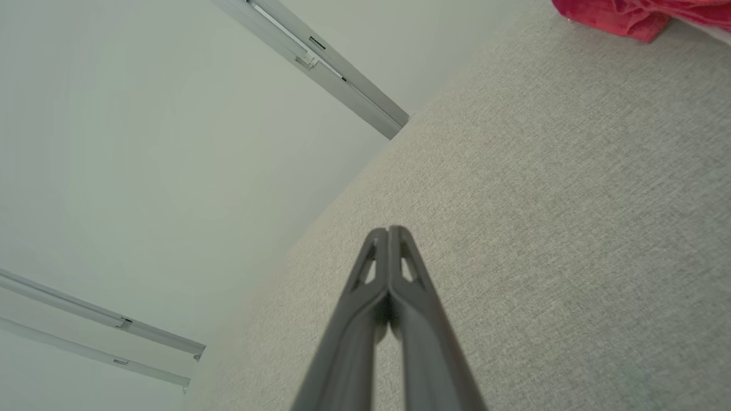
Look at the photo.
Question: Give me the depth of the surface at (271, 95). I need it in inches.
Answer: 29.6 in.

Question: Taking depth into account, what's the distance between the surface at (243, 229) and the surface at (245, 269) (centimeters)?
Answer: 14.5 cm.

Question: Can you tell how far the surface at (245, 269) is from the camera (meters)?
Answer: 1.026 m.

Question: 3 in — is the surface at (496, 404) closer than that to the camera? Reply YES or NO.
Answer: NO.

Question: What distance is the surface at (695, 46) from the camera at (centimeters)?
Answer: 18.2 cm.

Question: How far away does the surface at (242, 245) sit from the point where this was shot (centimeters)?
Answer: 98.5 cm.

